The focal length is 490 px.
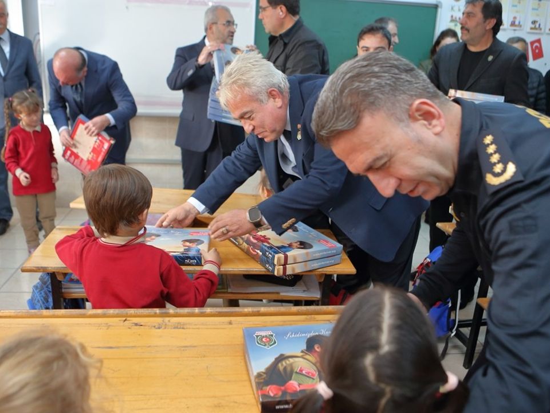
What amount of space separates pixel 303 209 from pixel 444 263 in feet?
2.40

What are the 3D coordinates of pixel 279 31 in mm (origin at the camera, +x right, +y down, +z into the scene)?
(31, -1284, 3630)

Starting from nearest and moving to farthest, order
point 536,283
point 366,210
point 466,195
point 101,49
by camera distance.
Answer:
point 536,283 < point 466,195 < point 366,210 < point 101,49

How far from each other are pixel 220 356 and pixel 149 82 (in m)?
4.43

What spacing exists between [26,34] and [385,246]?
14.6ft

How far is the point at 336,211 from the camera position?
2154 millimetres

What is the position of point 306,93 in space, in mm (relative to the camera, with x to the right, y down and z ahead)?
(136, -487, 2126)

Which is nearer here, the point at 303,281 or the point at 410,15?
the point at 303,281

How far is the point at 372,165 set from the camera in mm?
1018

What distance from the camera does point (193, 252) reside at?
2011 millimetres

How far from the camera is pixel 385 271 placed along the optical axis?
2351 millimetres

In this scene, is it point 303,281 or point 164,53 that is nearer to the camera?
point 303,281

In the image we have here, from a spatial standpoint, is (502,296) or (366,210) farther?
(366,210)

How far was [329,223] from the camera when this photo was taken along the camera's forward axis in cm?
265

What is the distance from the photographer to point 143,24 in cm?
503

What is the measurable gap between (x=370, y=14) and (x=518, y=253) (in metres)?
5.01

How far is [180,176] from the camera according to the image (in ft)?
18.1

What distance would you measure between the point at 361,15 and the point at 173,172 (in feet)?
8.71

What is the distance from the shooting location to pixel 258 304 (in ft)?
10.6

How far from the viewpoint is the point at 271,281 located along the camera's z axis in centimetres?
232

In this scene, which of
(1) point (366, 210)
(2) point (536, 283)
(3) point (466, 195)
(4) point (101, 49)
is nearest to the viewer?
(2) point (536, 283)

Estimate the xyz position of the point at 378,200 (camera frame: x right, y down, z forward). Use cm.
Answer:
(44, -3, 210)

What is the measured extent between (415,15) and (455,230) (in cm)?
460
